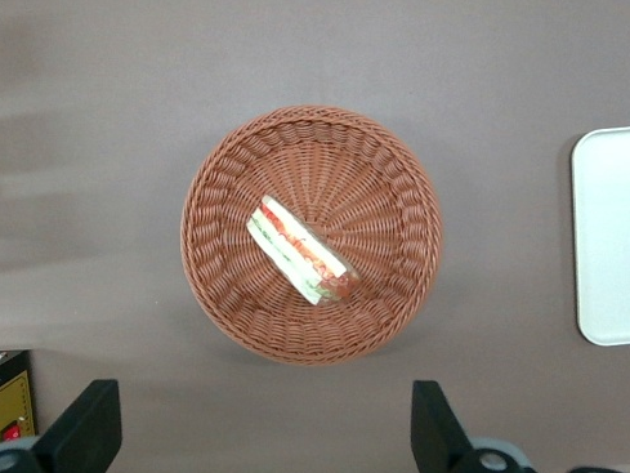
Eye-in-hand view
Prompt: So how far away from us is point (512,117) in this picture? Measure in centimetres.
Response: 60.1 centimetres

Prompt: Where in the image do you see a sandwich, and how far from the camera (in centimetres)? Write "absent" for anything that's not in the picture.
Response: (304,250), 52.1 centimetres

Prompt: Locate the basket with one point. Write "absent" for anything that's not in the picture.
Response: (227,299)

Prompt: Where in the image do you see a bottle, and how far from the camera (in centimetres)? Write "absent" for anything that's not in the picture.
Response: absent

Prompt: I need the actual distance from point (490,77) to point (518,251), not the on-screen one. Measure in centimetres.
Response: 21.4 centimetres

